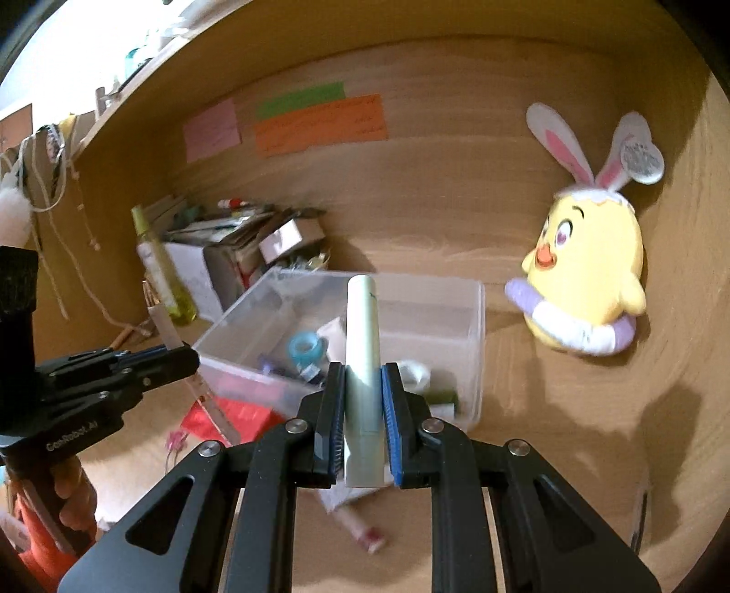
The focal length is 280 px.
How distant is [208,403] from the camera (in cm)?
16.4

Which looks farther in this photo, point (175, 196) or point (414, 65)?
point (175, 196)

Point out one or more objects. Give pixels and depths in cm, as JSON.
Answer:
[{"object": "small tube", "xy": [360, 528], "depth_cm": 15.4}, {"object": "pale green tube", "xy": [362, 337], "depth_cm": 12.7}]

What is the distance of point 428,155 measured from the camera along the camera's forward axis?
0.32 meters

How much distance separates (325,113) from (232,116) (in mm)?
171

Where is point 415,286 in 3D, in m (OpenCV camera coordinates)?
(0.059, -0.018, 0.293)

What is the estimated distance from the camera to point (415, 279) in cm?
28.9

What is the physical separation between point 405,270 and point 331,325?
0.15 metres

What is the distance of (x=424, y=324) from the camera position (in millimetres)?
319

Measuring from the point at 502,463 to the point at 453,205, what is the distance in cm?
34.1

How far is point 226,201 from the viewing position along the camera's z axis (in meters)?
0.45

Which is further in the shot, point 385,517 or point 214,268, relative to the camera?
point 214,268

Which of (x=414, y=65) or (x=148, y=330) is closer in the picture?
(x=414, y=65)

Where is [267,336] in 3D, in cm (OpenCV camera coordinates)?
(-11.6, 4.2, 33.8)

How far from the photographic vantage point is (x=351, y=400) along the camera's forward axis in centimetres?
11.2

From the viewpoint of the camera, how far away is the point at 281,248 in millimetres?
382

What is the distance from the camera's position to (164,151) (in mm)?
425

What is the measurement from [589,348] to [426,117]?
310 mm
